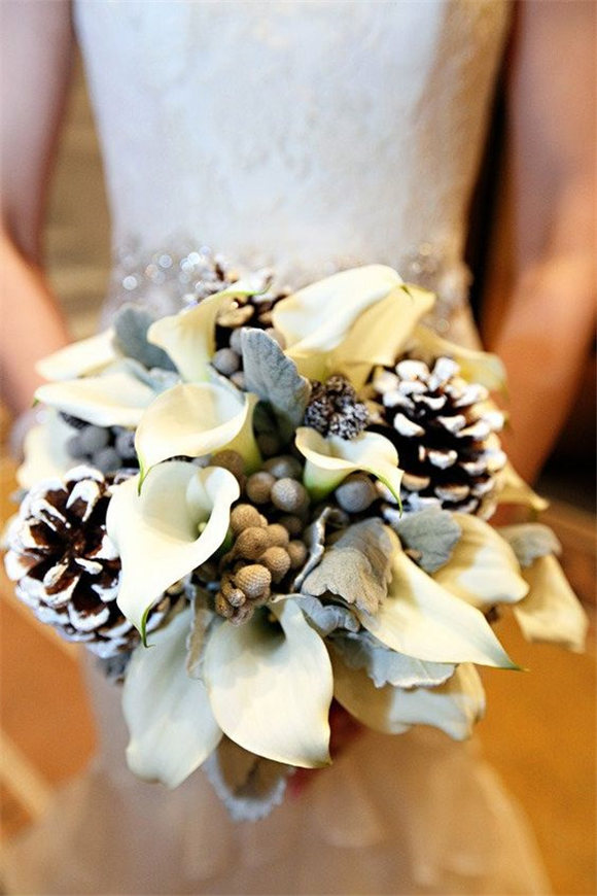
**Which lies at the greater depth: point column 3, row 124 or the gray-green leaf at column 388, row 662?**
Point column 3, row 124 is further.

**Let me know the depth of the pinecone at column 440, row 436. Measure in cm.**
That's 48.5 centimetres.

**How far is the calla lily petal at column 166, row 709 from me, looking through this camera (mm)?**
498 millimetres or so.

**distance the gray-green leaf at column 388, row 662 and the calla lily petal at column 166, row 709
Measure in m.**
I get 0.110 metres.

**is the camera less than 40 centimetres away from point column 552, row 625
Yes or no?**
no

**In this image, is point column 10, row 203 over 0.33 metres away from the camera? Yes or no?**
yes

